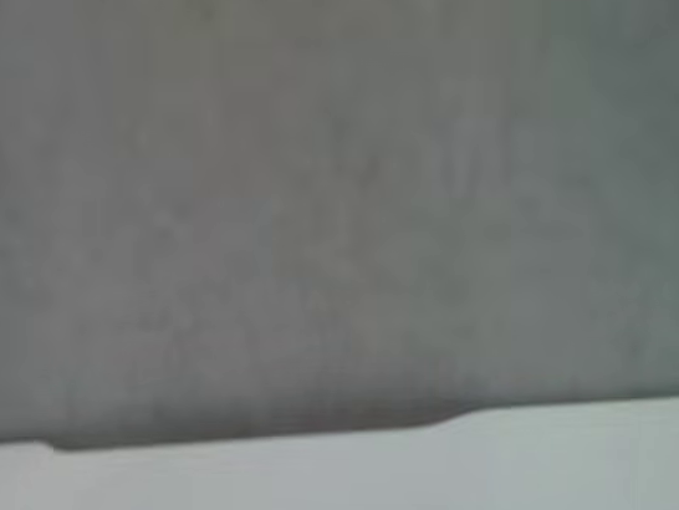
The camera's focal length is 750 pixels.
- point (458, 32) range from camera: 50.6 cm
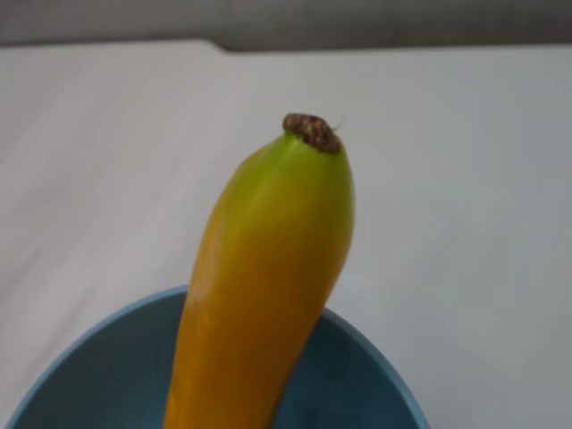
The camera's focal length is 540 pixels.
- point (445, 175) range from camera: 35.1 cm
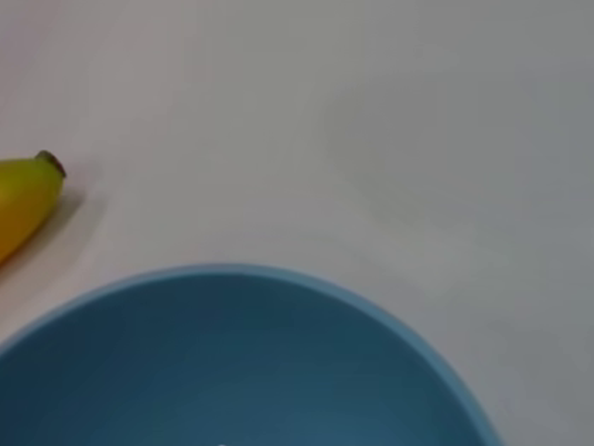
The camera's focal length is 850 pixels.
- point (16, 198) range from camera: 31.0 cm
